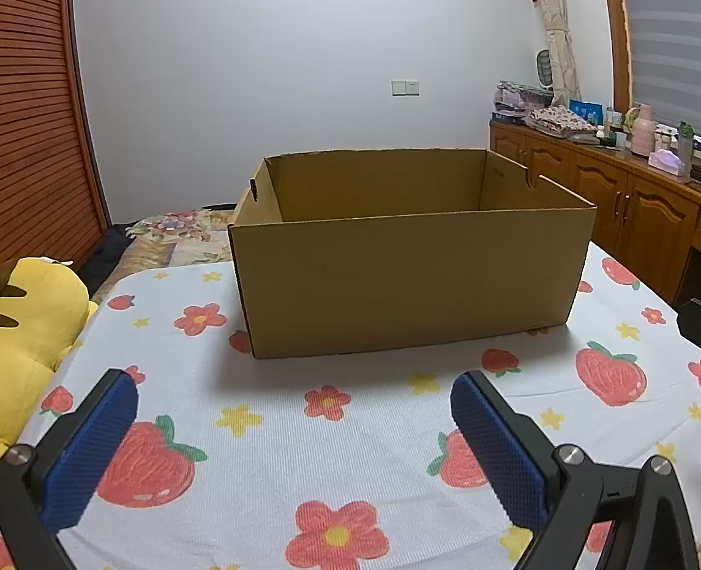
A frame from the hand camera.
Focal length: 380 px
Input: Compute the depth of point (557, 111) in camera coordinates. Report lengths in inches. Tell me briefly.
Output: The photo places point (557, 111) at a depth of 66.6 inches.
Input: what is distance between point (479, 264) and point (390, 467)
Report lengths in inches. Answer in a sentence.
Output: The segment joining point (479, 264) and point (390, 467) has a length of 6.4 inches.
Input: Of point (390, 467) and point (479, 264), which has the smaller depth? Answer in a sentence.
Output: Looking at point (390, 467) and point (479, 264), the camera sits closer to point (390, 467).
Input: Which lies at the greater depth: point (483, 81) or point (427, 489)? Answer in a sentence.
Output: Comparing point (483, 81) with point (427, 489), the object at greater depth is point (483, 81).
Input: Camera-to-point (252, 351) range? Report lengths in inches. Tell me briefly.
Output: Point (252, 351) lies at roughly 12.0 inches from the camera.
